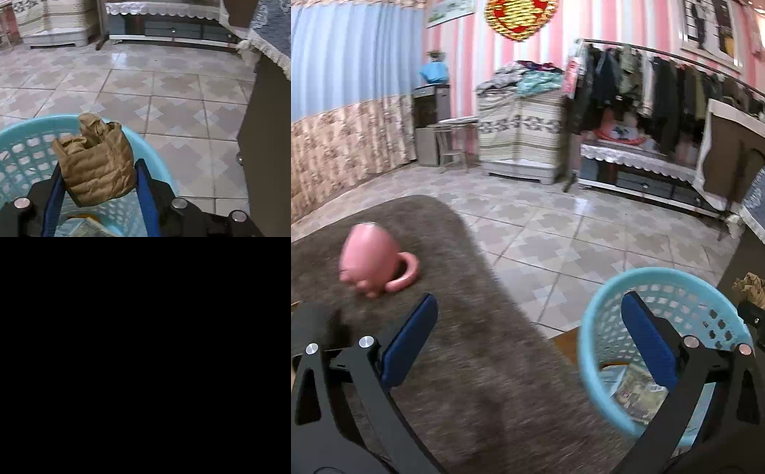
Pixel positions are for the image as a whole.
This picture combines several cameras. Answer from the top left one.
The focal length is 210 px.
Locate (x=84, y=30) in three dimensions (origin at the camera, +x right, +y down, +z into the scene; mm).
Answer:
(-544, -822, 1730)

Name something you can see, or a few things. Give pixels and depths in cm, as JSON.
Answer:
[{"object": "crumpled brown paper bag", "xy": [95, 161], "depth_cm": 10.7}]

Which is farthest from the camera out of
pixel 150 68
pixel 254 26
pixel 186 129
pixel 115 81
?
pixel 150 68

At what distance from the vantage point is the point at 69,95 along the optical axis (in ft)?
3.898

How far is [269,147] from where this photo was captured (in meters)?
0.559

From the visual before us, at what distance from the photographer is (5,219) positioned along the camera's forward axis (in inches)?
2.15

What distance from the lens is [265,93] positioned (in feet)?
1.900

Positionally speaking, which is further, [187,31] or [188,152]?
[187,31]

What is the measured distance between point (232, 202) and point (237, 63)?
4.183ft

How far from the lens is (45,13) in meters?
1.571

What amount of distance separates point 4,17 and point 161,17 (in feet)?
6.163

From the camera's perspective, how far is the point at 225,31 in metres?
1.679

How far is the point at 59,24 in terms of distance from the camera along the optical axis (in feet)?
5.431

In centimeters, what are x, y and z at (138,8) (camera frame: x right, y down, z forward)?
(-2.5, -94.3, 162.1)

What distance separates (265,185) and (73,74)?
53.36 inches

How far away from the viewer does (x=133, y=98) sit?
1171 millimetres

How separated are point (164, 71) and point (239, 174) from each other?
35.18 inches

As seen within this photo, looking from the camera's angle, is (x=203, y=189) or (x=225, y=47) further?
(x=225, y=47)
